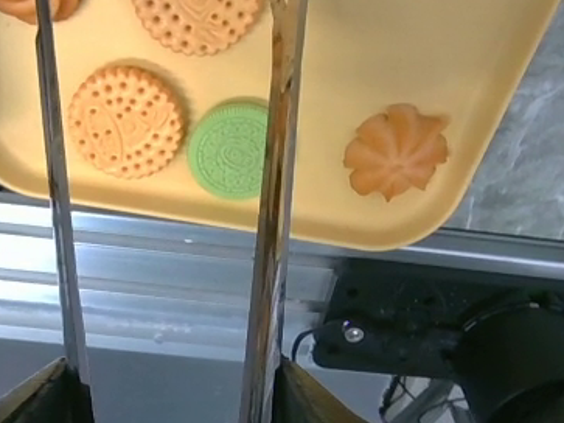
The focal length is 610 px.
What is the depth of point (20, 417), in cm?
10.4
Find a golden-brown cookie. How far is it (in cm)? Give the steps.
Pixel: (396, 150)
Endpoints: (345, 152), (448, 152)
Span in the image = 448 - 345 = 103 px
Real span ≈ 4.4 cm
Distance = focal length · real span / span in the image = 610 · 4.4 / 103 = 26.1 cm
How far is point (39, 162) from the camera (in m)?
0.275
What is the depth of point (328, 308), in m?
0.320
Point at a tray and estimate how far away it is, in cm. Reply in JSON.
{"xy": [428, 17], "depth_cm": 23.3}
